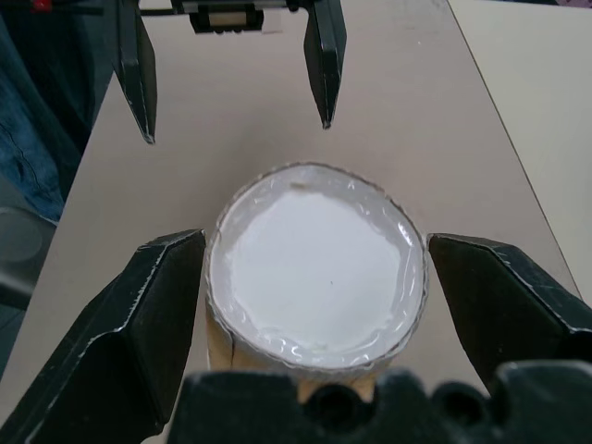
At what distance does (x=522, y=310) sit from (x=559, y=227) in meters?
0.310

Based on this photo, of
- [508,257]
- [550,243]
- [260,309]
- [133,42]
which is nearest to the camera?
[508,257]

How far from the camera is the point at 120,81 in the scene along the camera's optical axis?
0.456ft

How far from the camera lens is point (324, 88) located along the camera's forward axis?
16.0 cm

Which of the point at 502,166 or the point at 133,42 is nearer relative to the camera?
the point at 133,42

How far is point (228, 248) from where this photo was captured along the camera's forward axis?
10.5 cm

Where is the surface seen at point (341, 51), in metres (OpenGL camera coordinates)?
(0.022, 0.075, -0.163)

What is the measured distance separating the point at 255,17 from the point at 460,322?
0.180 meters

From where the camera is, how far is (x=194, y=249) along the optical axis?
0.290ft

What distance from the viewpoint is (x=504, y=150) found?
0.359 m

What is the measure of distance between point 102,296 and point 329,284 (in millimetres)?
58

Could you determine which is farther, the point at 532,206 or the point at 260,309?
the point at 532,206

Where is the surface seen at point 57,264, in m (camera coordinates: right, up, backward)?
(-0.159, -0.030, -0.247)

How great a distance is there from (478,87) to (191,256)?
0.429m

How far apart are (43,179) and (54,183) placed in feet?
0.069

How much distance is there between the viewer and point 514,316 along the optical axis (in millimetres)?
66

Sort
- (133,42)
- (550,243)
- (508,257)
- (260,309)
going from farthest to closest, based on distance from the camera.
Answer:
(550,243)
(133,42)
(260,309)
(508,257)

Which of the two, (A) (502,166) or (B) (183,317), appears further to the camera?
(A) (502,166)

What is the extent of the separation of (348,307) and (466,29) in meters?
0.510

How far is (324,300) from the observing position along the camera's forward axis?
98mm

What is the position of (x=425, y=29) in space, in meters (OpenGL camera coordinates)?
(0.170, 0.245, -0.467)

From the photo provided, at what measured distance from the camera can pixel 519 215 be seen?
12.41 inches

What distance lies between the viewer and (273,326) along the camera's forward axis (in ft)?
0.301
